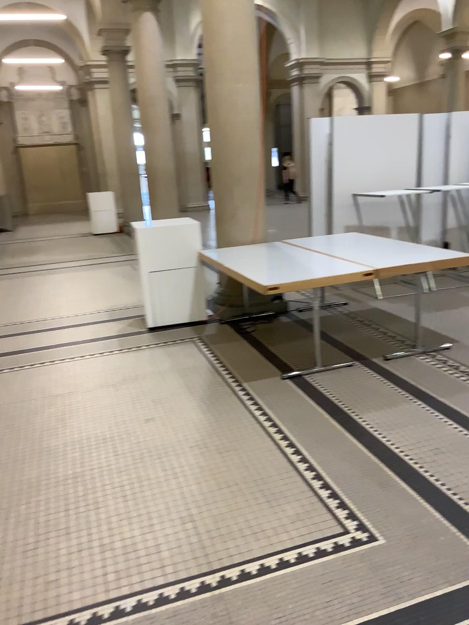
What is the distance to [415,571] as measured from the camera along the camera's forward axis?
1.94m

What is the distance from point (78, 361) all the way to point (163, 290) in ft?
3.45

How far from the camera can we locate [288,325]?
15.8ft

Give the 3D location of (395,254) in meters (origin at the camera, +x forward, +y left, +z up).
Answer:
(4.21, -1.31, 0.42)

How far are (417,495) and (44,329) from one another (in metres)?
3.74

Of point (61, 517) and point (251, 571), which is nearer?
point (251, 571)

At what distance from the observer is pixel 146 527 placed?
2.28m

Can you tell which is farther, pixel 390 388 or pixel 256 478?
pixel 390 388

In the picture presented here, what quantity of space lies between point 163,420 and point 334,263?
5.60 ft

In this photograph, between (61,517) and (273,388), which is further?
(273,388)

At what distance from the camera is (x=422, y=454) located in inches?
105

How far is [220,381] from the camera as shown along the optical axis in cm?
376

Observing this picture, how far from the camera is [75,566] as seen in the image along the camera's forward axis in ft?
6.85

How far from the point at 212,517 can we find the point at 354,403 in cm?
132

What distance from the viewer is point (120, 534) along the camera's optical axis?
7.38 feet

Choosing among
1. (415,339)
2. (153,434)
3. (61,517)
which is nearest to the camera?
(61,517)

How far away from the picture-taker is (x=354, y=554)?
2.06 metres

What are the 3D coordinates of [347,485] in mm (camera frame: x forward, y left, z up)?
(2461, -537, -853)

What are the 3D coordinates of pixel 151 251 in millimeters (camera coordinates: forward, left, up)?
(4875, 768, 508)

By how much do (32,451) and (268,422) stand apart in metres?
1.37

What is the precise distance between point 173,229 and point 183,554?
3308mm

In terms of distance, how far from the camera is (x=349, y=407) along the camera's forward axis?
3213 mm

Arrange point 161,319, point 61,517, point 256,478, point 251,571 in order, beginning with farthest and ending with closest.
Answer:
point 161,319 → point 256,478 → point 61,517 → point 251,571
